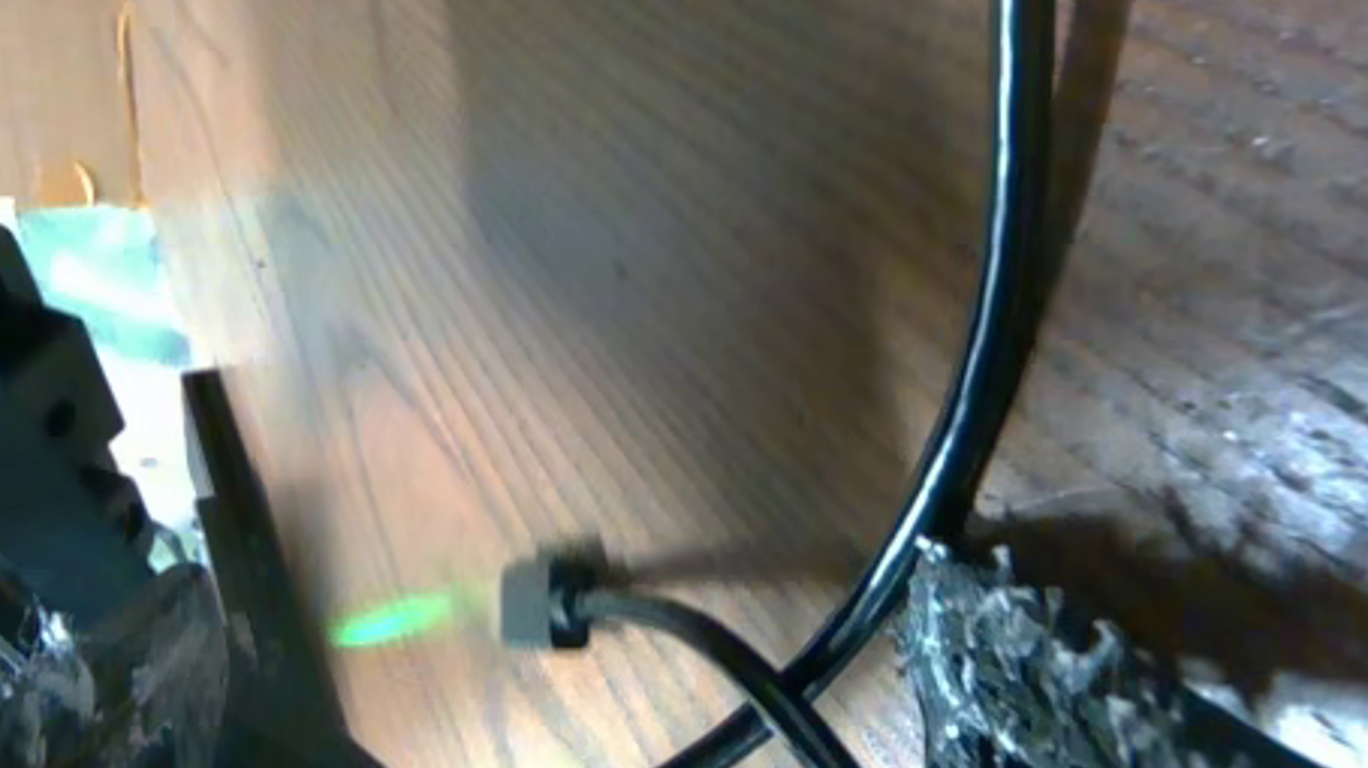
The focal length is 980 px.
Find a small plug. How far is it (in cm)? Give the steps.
Position in the image: (540, 585)
Edges: (555, 546), (555, 649)
Span in the image = 649 − 546 = 103 px
Physical span ≈ 1.8 cm
Distance = focal length × physical span / span in the image = 980 × 1.8 / 103 = 17.1 cm
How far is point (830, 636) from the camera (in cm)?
10.4
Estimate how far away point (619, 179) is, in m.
0.137
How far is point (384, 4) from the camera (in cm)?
21.8
